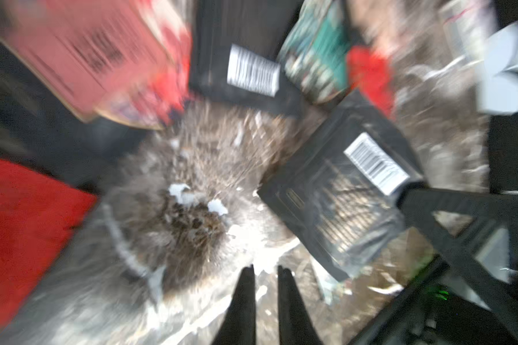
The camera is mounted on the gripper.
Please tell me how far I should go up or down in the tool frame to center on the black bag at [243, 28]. Move 105mm up.
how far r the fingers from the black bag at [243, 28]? It measures 134mm.
